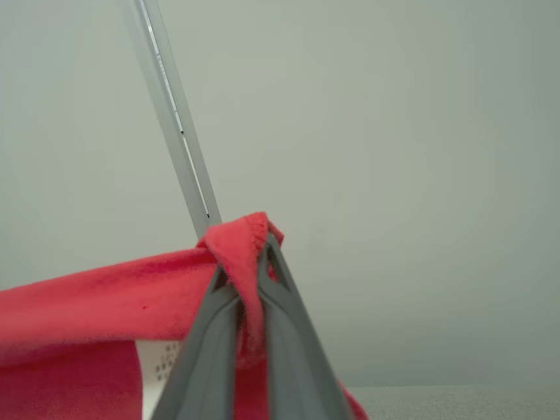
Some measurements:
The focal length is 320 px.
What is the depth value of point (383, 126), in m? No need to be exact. Roughly 0.64 meters.
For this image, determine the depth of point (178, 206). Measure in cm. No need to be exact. Roughly 74 centimeters.
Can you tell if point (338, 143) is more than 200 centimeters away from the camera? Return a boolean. false
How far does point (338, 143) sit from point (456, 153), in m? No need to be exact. approx 0.21 meters
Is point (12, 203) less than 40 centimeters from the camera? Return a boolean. false
